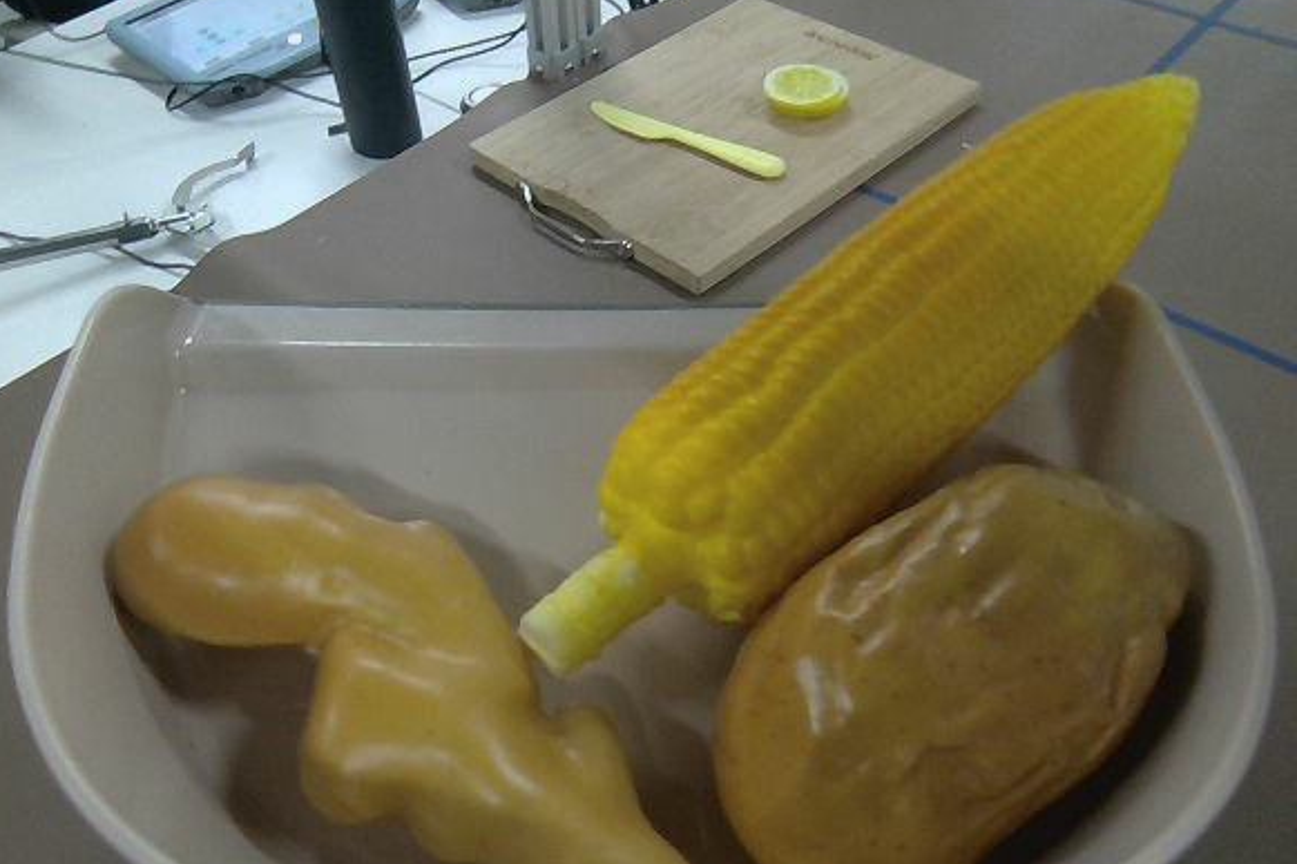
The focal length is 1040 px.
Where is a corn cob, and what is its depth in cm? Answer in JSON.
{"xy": [773, 449], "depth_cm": 21.4}
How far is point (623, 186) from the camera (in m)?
0.747
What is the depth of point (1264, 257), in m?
0.680
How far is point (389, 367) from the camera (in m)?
0.264
